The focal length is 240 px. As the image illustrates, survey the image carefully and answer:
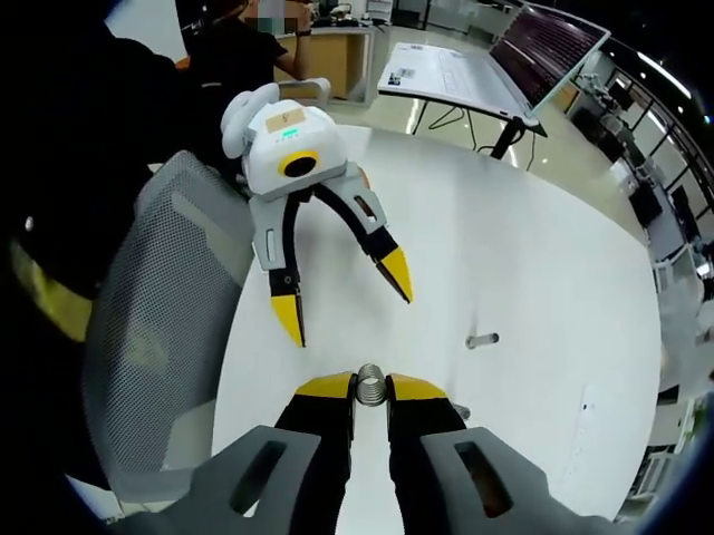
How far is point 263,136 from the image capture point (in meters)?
0.116

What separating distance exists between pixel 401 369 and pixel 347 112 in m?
2.007

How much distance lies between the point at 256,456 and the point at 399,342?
9.40 inches

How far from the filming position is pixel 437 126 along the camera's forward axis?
5.217 ft

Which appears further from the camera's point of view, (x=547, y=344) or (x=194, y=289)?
(x=547, y=344)

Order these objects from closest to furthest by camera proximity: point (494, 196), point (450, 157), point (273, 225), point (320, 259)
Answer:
point (273, 225), point (320, 259), point (494, 196), point (450, 157)

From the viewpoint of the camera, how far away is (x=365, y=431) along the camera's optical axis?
228 mm

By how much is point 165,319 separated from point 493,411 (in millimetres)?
418

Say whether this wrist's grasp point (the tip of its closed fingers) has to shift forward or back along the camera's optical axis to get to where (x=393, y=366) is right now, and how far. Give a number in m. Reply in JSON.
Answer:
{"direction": "forward", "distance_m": 0.133}

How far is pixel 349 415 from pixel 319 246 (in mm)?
258

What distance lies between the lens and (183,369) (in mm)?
215

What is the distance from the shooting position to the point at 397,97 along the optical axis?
1.789 meters

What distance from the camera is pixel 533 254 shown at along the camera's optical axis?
0.328 meters

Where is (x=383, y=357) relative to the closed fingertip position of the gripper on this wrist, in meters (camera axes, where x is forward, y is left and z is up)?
(0.137, -0.015, -0.036)

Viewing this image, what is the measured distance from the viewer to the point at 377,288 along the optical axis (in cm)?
29.3

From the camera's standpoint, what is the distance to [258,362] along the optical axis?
25.1cm

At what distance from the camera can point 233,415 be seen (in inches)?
8.73

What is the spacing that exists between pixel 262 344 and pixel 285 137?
234mm

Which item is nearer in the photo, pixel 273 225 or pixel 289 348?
pixel 273 225

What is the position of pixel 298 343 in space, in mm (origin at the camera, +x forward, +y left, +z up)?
(185, 56, -59)

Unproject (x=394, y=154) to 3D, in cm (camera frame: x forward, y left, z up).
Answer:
(38.7, -5.0, 21.4)

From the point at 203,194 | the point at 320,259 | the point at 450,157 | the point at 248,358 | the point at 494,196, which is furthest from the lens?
the point at 450,157

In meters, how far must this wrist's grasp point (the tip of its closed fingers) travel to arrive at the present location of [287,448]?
0.081

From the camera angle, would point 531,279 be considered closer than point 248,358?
No

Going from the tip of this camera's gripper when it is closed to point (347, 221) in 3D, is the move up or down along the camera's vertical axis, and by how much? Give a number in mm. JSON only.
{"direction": "up", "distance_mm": 107}

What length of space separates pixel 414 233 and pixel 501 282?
14.8 cm

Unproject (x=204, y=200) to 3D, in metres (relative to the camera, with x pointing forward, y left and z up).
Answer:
(0.225, 0.193, 0.087)
